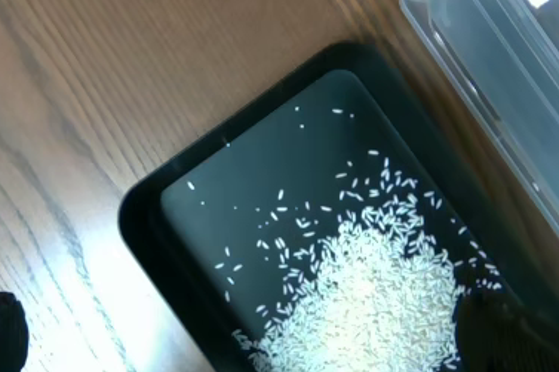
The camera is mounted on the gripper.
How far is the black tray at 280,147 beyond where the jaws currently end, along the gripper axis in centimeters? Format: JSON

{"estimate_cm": 21.8}

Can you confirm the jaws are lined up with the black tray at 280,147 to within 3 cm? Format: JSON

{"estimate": false}

